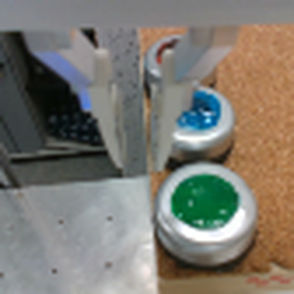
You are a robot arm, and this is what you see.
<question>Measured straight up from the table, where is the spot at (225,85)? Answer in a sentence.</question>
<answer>It's 0.0 cm up.</answer>
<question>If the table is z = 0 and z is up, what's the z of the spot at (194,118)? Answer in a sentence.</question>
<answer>Its height is 4.1 cm.</answer>
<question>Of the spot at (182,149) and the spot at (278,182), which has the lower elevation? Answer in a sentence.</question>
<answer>The spot at (278,182) is lower.</answer>
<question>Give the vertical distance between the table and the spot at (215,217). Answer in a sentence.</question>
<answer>Its height is 4.0 cm.</answer>
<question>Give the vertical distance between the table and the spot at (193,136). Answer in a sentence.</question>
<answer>It's 3.9 cm up.</answer>
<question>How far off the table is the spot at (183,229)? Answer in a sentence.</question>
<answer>It's 3.4 cm up.</answer>
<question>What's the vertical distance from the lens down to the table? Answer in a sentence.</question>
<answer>The camera is at 24.7 cm.</answer>
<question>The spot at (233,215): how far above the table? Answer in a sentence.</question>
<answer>Its height is 3.9 cm.</answer>
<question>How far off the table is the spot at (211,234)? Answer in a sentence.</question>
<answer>Its height is 3.5 cm.</answer>
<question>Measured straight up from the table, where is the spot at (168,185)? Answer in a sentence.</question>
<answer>Its height is 3.5 cm.</answer>
